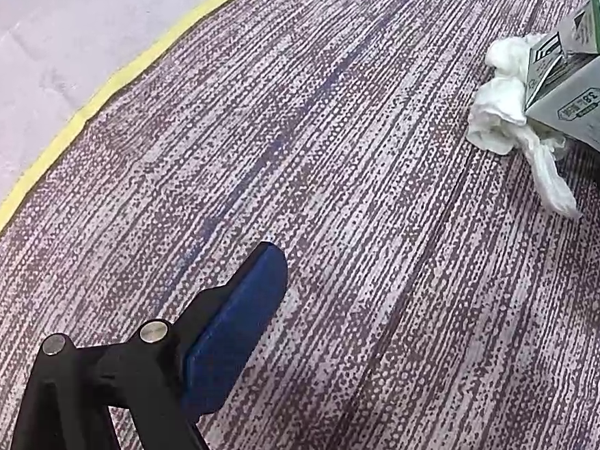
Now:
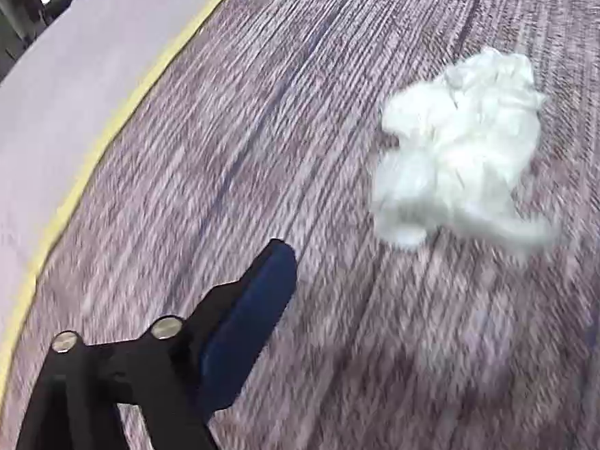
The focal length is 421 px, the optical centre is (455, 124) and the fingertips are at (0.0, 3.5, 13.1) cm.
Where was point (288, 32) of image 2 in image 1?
out of view
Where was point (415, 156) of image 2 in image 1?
[515, 82]
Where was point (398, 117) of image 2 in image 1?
[499, 55]
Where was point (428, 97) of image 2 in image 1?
[521, 46]
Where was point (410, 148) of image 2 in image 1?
[510, 77]
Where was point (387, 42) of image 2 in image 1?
[473, 8]
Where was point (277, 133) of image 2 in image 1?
[384, 47]
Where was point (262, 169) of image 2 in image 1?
[370, 71]
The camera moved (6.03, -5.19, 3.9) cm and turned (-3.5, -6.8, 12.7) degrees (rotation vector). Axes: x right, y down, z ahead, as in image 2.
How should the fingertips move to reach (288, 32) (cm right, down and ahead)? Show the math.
Same point in image 1: out of view, so can't triangulate
Estimated depth ≈ 22.2 cm
Right of the camera ≈ -9.5 cm
Down from the camera ≈ -5.2 cm
From the fingertips = (right, down, depth) − fingertips = (-9.5, -5.2, 22.2) − (0.0, 3.5, 13.1) = (-9.5, -8.7, 9.1) cm
Between the fingers? no
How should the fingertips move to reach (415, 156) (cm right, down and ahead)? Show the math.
Same point in image 1: (515, 82)
Lens distortion: small
Corrected for the turn = (515, 82) rotated by (3.5, 6.8, -12.7) degrees = (553, 36)
Disparity in x = 553 − 415 = 138 px
Pixels from centre = 553 − 455 = 98 px
Depth = (focal length × move right − pixels from centre × move ahead) / disparity = (421 × 6.03 − 98 × 3.9) / 138 = (2538.63 − 382.2) / 138 = 2156.43 / 138 = 15.6 cm
Right of the camera = (x − centre x) × depth / focal length = (415 − 455) × 15.6 / 421 = -1.5 cm
Down from the camera = (y − centre y) × depth / focal length = (156 − 124) × 15.6 / 421 = 1.2 cm
From the fingertips = (right, down, depth) − fingertips = (-1.5, 1.2, 15.6) − (0.0, 3.5, 13.1) = (-1.5, -2.3, 2.5) cm
Between the fingers? no
